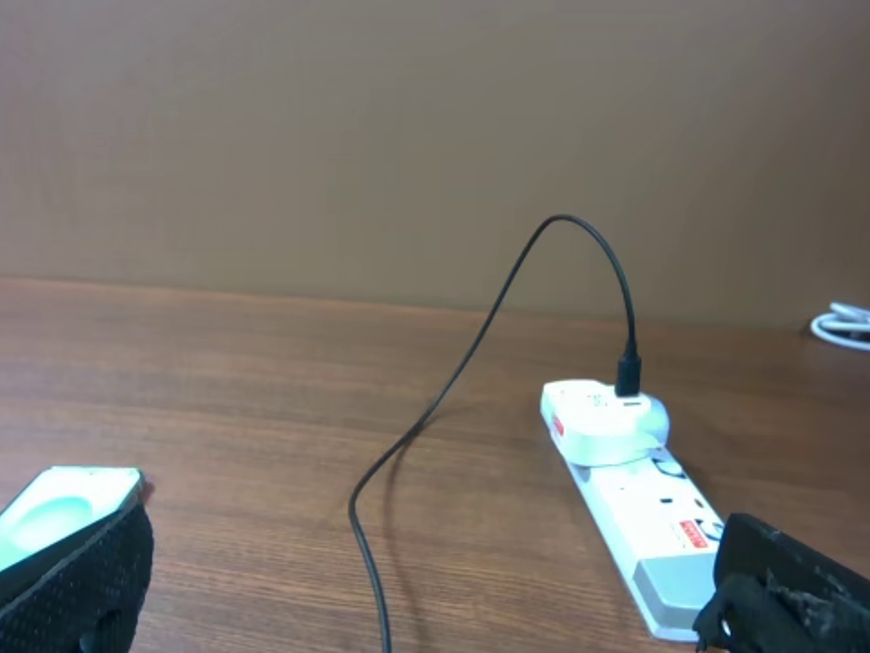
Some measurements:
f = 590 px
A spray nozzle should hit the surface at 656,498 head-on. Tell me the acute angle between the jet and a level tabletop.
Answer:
89°
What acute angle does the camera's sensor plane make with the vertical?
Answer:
26°
